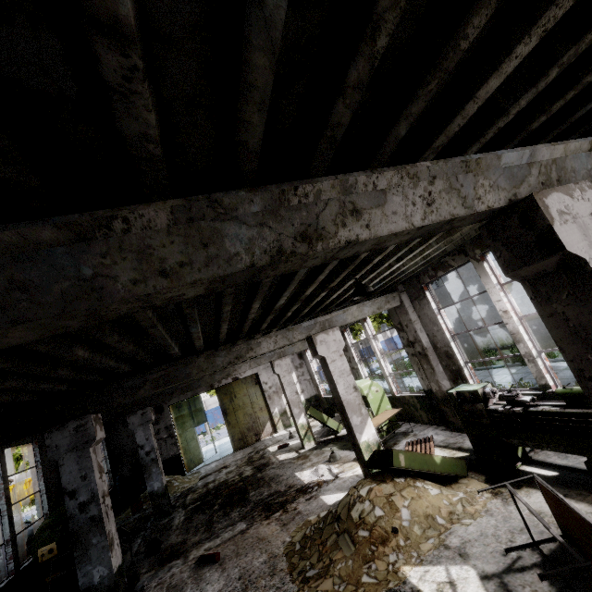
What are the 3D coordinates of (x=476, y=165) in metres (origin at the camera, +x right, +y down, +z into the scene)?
(1.42, -1.03, 2.33)

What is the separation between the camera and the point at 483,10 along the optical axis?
1.36m

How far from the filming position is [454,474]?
6086mm

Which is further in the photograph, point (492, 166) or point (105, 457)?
point (105, 457)

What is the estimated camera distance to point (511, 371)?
12.7 metres

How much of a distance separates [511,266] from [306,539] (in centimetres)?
643

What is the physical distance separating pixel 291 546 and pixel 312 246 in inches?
271

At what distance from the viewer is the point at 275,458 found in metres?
13.0

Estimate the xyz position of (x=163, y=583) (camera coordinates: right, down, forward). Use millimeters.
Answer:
(-2939, 6360, 6555)

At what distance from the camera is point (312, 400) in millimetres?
19469

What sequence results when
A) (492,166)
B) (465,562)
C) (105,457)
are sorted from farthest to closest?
(105,457) > (465,562) > (492,166)

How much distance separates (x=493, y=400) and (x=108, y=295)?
721 cm

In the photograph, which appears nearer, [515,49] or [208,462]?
[515,49]

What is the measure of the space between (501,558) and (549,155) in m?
5.00

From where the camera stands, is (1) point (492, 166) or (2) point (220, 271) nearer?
(2) point (220, 271)

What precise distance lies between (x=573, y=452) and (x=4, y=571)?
42.8ft

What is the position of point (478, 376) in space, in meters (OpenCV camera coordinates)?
(8.61, 3.77, 13.95)

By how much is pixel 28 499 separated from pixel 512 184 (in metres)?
47.8

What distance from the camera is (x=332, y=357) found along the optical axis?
7.87m

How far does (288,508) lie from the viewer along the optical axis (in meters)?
7.82

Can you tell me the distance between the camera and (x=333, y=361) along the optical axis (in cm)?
784

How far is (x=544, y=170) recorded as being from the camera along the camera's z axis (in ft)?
8.77

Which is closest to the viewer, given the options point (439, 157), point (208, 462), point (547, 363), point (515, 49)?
point (515, 49)
